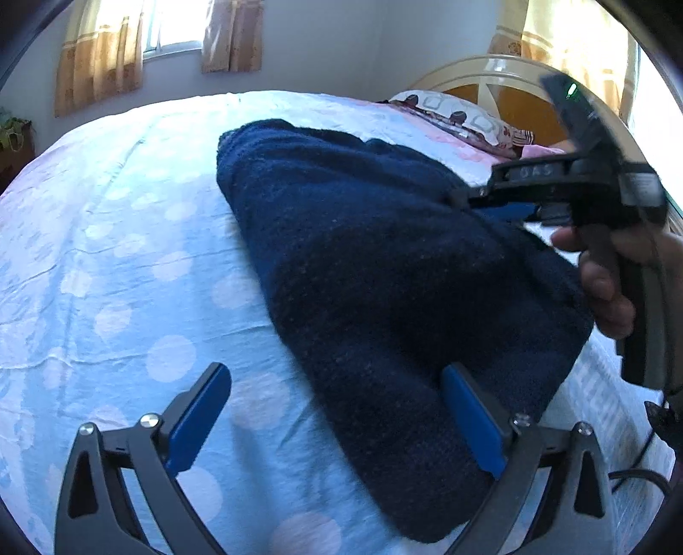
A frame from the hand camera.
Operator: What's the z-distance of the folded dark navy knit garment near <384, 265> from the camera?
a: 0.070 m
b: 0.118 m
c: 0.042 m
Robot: b
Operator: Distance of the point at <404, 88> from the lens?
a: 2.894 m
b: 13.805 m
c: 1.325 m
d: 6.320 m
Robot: c
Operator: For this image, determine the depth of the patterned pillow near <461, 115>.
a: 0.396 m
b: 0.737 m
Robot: b
